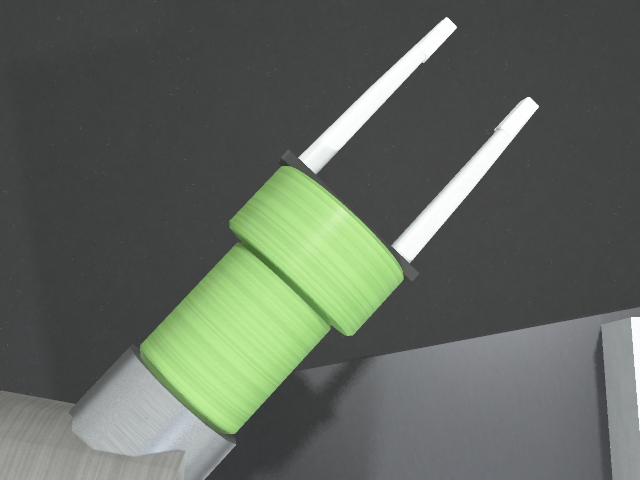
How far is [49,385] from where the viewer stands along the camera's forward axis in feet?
4.553

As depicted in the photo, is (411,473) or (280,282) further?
(411,473)

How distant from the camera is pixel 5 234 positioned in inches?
56.22

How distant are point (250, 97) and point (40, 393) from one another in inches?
22.01

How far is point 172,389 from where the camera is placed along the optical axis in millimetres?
408

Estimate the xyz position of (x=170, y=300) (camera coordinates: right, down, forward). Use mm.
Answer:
(-229, 93, 1400)

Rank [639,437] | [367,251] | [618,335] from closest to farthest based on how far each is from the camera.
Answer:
[367,251] → [639,437] → [618,335]

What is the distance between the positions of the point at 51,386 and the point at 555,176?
834 mm

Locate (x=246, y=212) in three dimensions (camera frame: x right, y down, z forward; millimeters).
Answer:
(-34, -13, 427)

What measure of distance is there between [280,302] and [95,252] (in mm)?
1058

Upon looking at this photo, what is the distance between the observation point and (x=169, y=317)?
429mm

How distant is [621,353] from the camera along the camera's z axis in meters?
0.625

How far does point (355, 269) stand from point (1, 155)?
46.09 inches

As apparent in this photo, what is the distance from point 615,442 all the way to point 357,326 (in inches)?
12.06

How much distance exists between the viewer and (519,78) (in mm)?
1431

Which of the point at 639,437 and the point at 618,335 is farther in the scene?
the point at 618,335

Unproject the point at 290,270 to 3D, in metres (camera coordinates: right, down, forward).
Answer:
(-0.013, 0.013, 0.404)

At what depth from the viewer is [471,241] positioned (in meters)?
1.394

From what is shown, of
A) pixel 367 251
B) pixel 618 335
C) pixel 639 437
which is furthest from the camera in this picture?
pixel 618 335

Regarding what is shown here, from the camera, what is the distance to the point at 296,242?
406 millimetres

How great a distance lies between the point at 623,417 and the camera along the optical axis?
0.625 m

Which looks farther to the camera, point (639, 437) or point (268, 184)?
point (639, 437)

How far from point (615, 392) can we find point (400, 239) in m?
0.280
